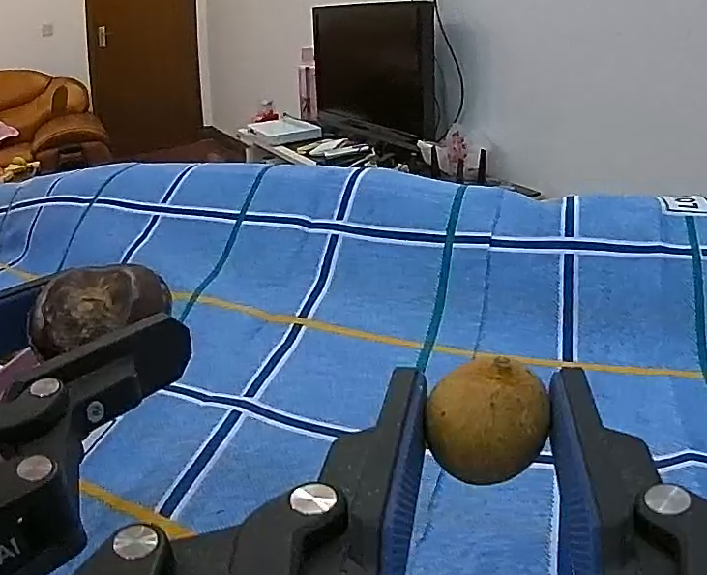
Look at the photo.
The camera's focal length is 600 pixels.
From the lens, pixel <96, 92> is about 3947 millimeters away.
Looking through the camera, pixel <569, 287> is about 324 millimeters away.
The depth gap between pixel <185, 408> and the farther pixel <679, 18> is 760 millimeters.
